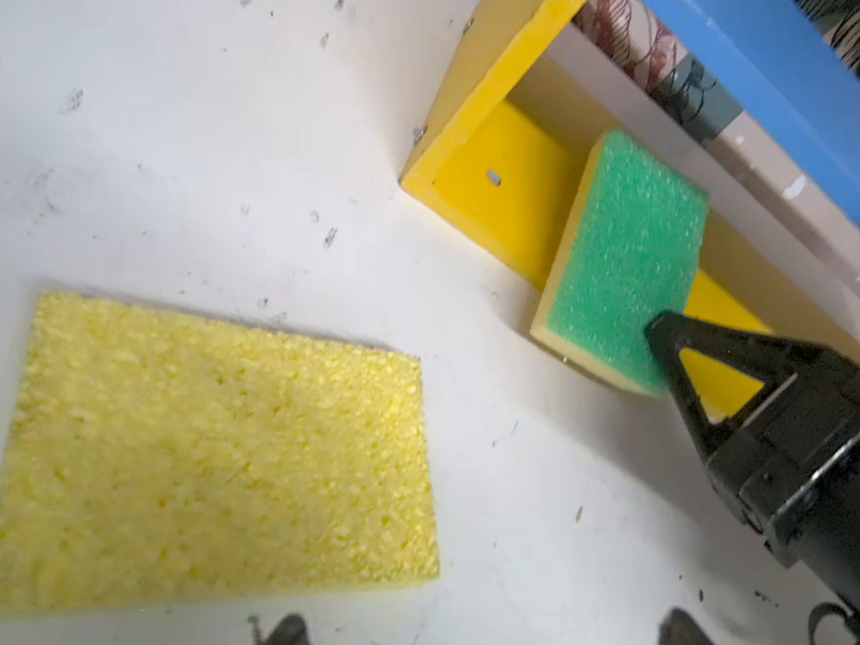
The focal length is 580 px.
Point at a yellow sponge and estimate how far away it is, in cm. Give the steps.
Location: (211, 452)
Edges: (182, 311), (205, 600)
Span in pixels = sqrt((205 - 182)^2 + (600 - 311)^2) = 290 px
Real span ≈ 7.8 cm
Depth = focal length * real span / span in pixels = 580 * 7.8 / 290 = 15.6 cm
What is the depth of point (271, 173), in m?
0.24
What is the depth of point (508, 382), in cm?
27.2
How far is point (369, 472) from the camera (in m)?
0.20
